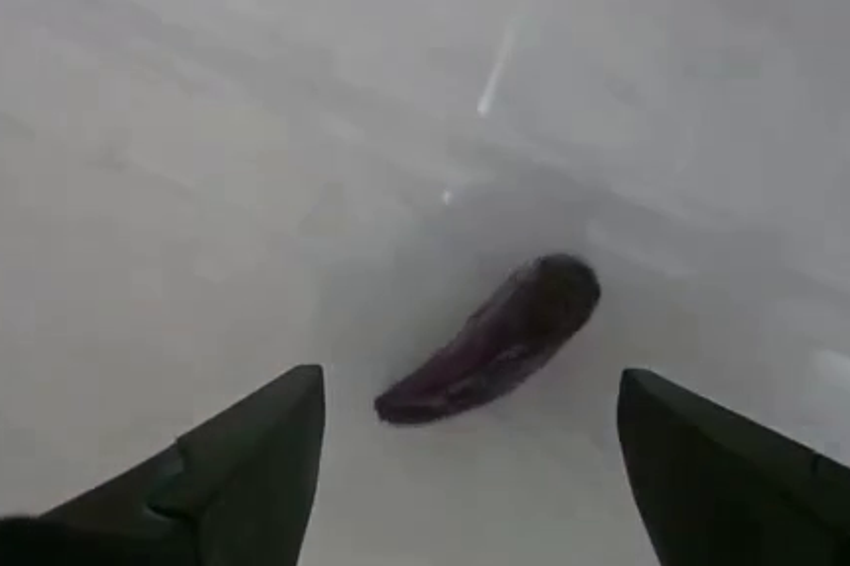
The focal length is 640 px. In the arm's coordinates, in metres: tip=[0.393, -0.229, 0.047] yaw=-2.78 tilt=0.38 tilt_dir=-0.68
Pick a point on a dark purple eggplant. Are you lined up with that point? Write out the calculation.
Dark purple eggplant: at (535, 312)
Spot straight below the gripper: (494, 359)
Gap right in the image ≈ 0.008 m
Gap up in the image ≈ 0.011 m
Image right, in the arm's axes = (cos(yaw), sin(yaw)) = (cos(-2.78), sin(-2.78)) = (-0.935, -0.354)
Image up, in the arm's axes = (-sin(yaw), cos(yaw)) = (0.354, -0.935)
Move = gap right * image right + gap up * image up = 0.008 * (-0.935, -0.354) + 0.011 * (0.354, -0.935) = (-0.004, -0.013) m
Goal = tip + move = (0.393, -0.229) + (-0.004, -0.013) = (0.389, -0.242) m
Distance to move = sqrt((-0.004)^2 + (-0.013)^2) = 0.014 m
Lined up (within 0.02 m)? 0.014 < 0.02, so yes
